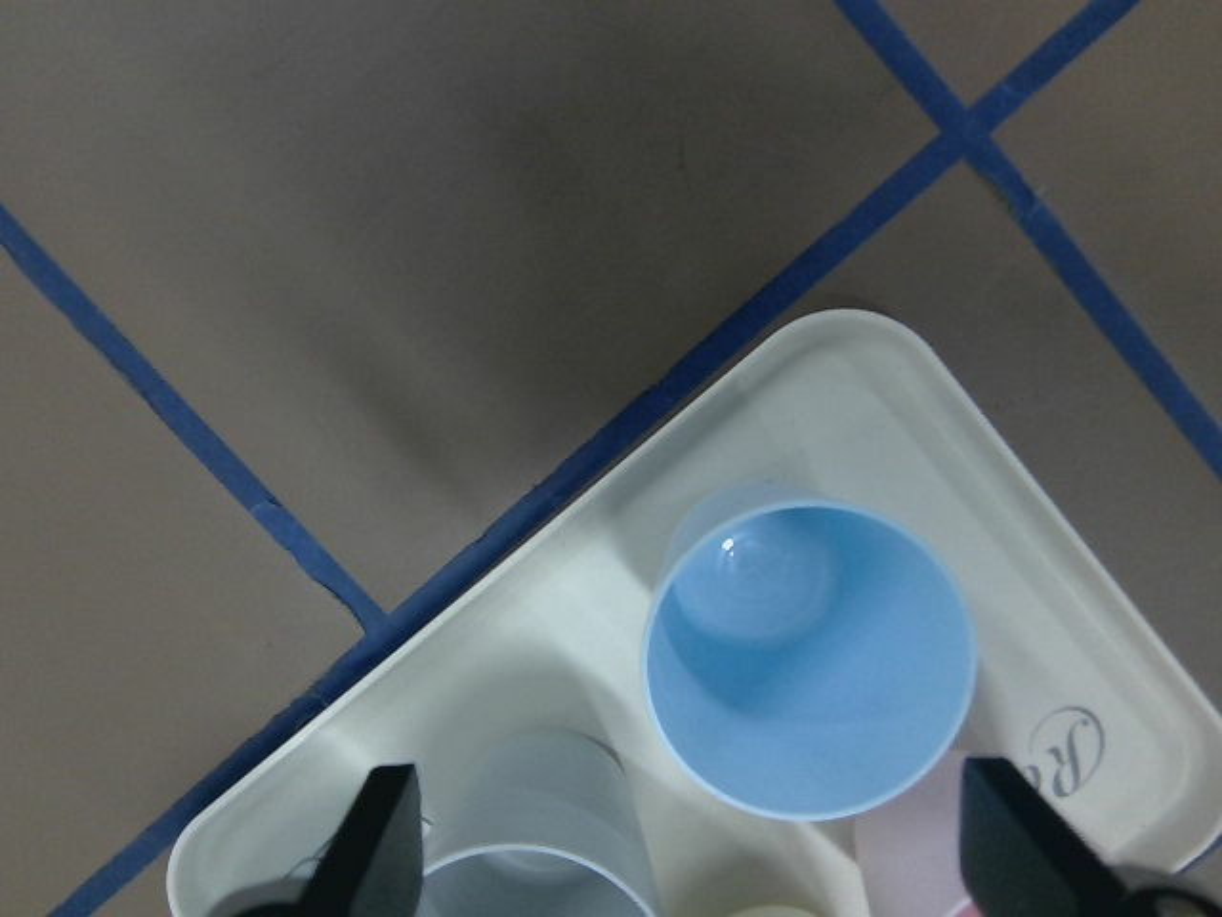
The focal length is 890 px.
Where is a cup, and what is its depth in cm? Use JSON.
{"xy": [541, 841], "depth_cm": 21.3}
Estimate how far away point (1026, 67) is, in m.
0.267
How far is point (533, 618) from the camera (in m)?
0.288
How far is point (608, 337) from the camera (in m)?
0.278
